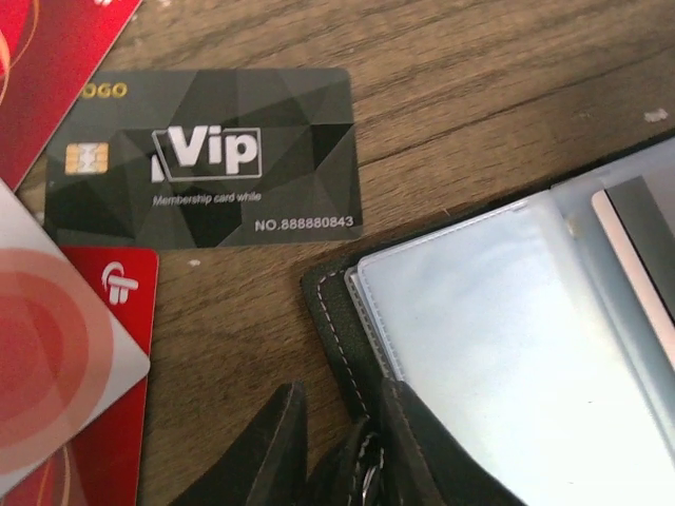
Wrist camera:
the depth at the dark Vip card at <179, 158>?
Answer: ~4.5 inches.
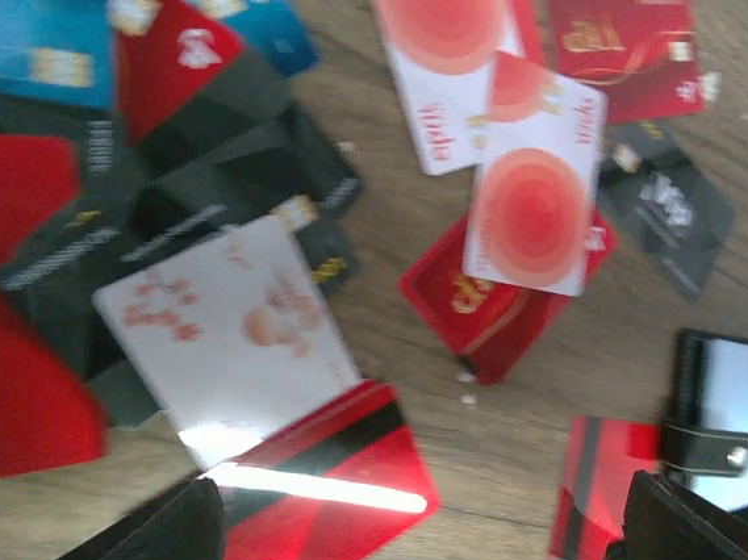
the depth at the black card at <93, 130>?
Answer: ~5.2 inches.
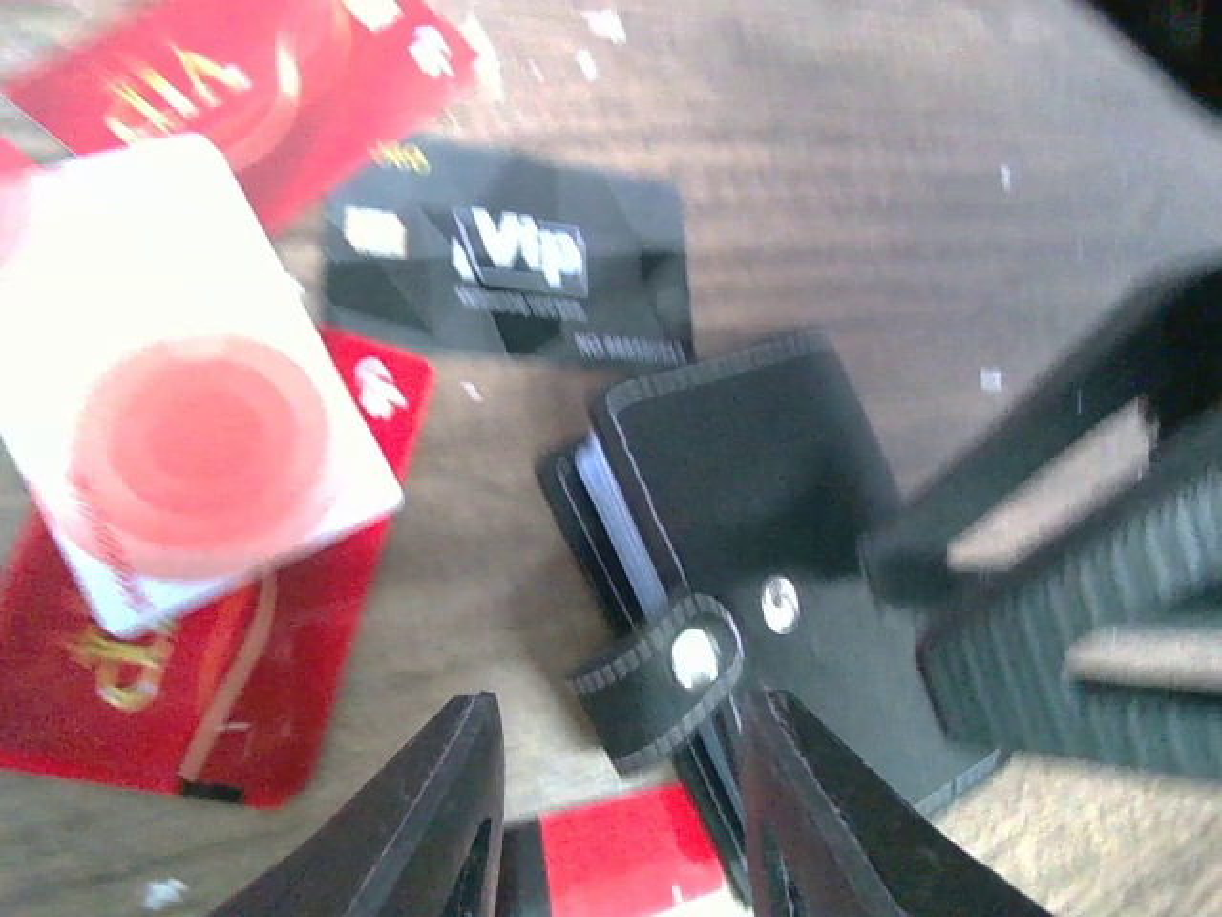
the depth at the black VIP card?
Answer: ~6.7 inches.
